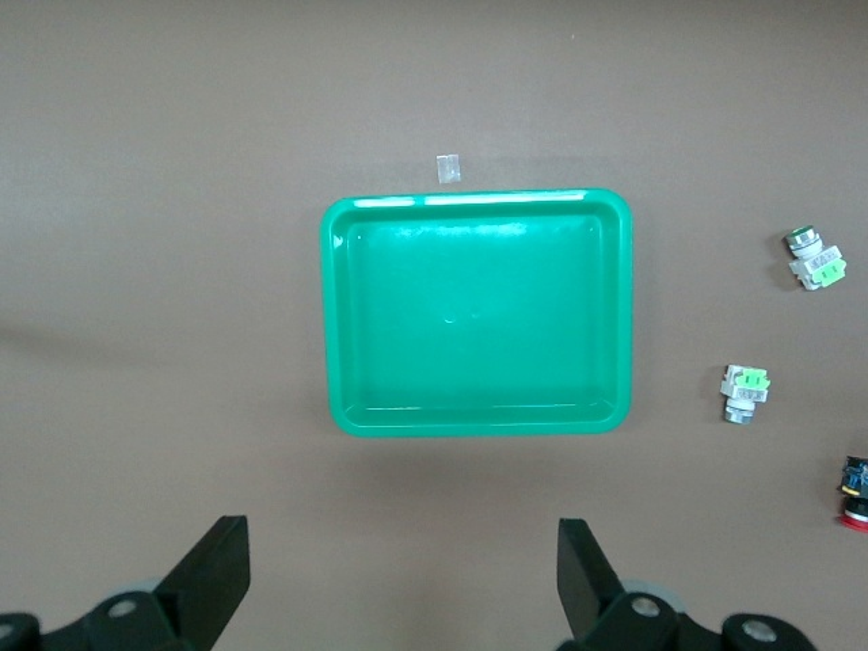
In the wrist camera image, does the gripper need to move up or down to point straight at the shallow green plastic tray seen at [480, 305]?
up
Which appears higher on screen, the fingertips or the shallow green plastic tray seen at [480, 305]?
the shallow green plastic tray seen at [480, 305]
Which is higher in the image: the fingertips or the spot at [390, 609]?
the fingertips
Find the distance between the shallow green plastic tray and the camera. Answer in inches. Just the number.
23.5
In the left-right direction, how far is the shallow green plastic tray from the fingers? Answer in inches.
2.3 to the right
